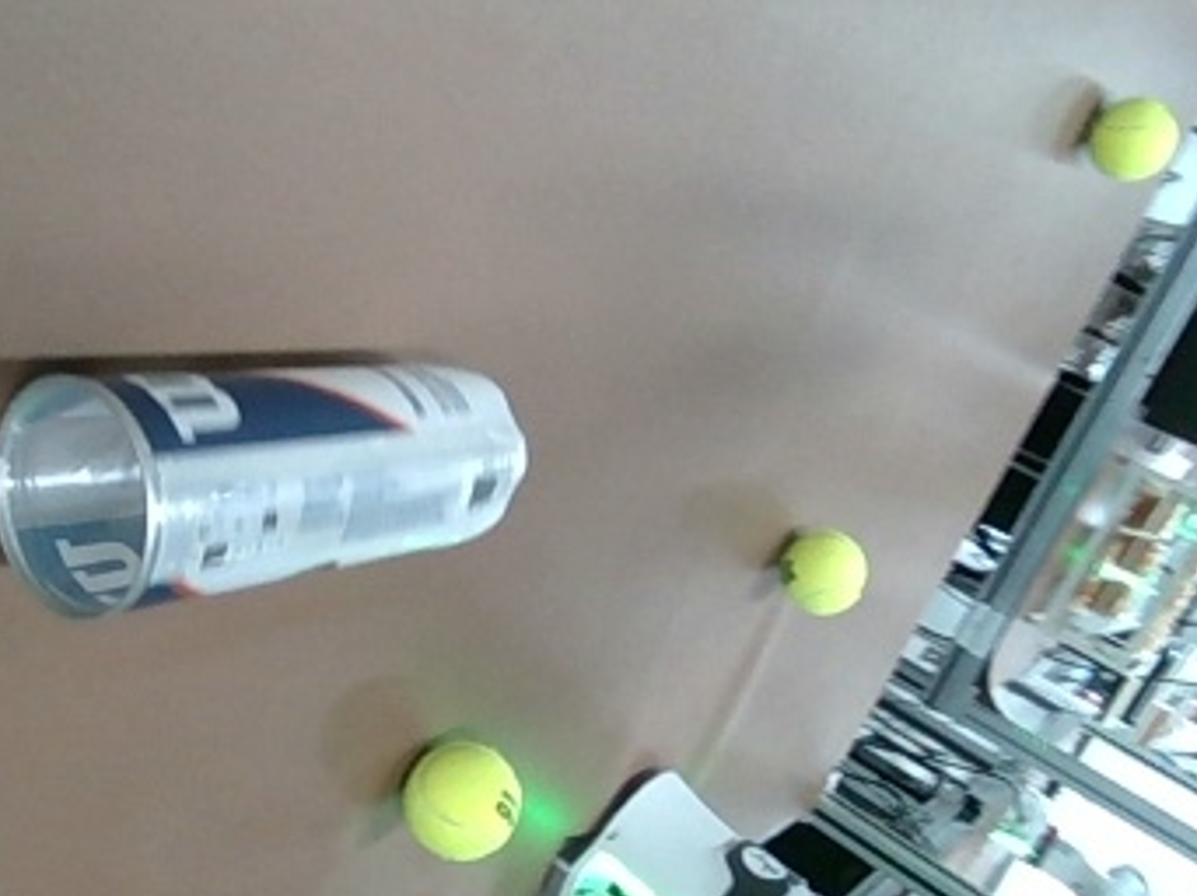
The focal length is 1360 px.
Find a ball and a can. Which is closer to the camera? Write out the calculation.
Ball: at (460, 792), depth ≈ 75.2 cm
Can: at (166, 484), depth ≈ 39.7 cm
Depths: 39.7 < 75.2
Answer: can
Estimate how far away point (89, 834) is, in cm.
57.6
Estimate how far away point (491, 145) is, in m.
0.55
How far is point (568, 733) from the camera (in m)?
0.95
